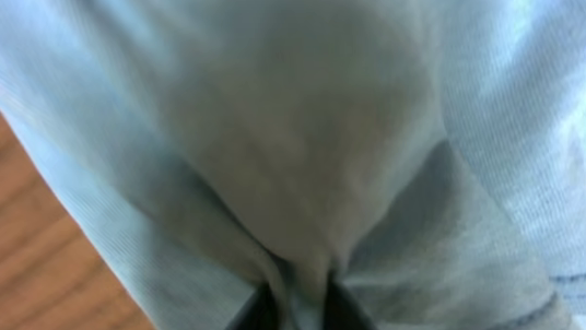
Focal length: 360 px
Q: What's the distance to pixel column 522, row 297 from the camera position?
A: 0.107 meters
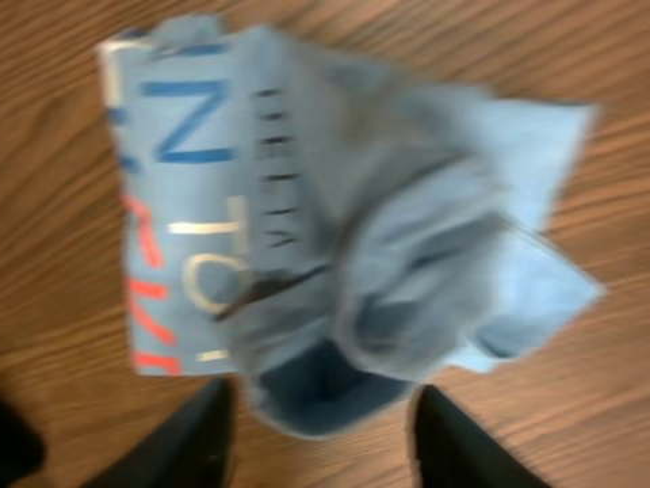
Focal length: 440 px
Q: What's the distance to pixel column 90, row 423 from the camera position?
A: 0.306 meters
